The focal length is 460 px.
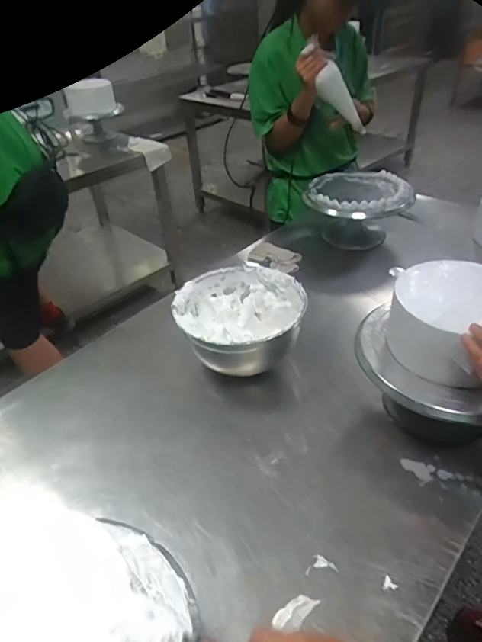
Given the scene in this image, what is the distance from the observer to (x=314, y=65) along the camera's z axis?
1.070 m

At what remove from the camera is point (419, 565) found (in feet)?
1.981

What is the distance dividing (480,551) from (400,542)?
2.957 feet

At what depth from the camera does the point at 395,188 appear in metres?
1.120

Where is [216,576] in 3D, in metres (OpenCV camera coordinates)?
(-0.033, 0.340, 0.612)

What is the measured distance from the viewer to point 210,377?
3.002 ft

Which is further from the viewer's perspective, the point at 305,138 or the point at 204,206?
the point at 204,206

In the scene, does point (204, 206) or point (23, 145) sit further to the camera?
point (204, 206)

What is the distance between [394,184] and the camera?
112.1 cm

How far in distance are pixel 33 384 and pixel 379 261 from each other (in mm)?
839

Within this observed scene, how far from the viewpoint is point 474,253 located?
1.196 meters

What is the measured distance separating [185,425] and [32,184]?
0.862 m

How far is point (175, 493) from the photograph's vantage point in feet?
2.342

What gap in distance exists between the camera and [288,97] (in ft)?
3.998

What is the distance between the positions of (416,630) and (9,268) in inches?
51.90

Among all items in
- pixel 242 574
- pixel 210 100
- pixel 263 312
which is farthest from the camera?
pixel 210 100

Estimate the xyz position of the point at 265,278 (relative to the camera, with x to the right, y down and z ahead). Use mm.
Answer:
(48, -85, 921)

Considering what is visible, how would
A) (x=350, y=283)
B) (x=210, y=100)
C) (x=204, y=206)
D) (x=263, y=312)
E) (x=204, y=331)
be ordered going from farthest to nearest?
1. (x=204, y=206)
2. (x=210, y=100)
3. (x=350, y=283)
4. (x=263, y=312)
5. (x=204, y=331)

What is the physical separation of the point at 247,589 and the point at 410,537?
23.4 centimetres

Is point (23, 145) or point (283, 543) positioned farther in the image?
point (23, 145)

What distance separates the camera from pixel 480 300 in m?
0.666

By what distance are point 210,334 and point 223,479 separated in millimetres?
240

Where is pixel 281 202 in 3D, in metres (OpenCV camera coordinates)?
(0.123, -0.364, 1.411)
